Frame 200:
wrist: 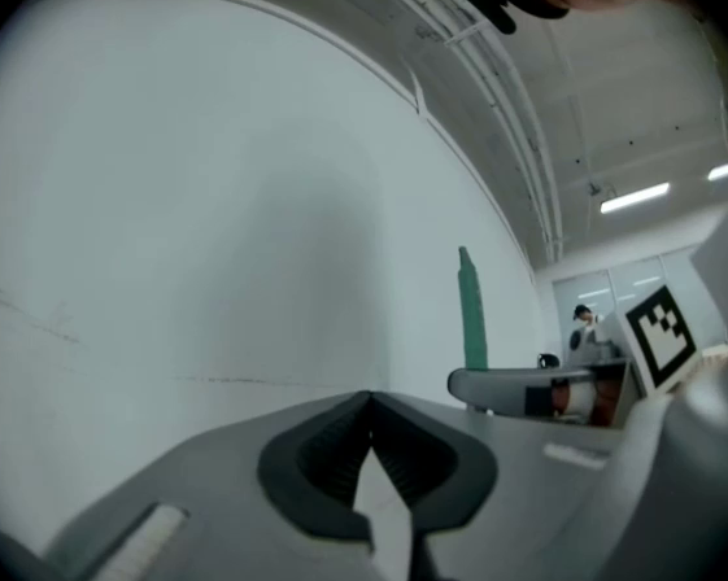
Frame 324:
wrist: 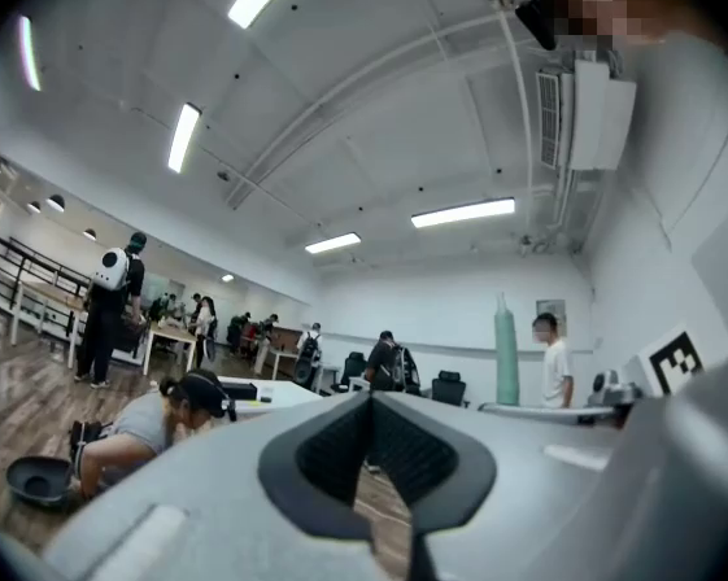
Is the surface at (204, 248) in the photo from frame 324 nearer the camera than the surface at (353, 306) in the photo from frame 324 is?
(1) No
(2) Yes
2
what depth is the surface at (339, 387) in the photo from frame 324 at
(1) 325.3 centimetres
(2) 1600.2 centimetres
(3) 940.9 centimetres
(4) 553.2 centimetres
1
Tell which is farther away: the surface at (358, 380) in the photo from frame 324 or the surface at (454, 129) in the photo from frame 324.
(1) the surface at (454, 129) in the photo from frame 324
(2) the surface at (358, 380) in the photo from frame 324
2
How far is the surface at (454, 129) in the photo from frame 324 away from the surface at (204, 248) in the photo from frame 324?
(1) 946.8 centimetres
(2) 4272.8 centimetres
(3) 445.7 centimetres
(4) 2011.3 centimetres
3
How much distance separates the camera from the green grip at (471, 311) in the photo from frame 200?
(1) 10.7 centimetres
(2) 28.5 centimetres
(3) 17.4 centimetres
3
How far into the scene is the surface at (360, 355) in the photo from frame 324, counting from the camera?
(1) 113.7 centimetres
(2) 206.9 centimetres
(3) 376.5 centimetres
3
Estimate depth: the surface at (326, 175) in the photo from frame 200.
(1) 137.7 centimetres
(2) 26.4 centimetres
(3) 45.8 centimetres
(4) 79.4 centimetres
2
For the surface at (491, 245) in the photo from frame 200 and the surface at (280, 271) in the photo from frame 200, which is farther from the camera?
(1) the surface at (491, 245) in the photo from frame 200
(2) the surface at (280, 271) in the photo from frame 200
1
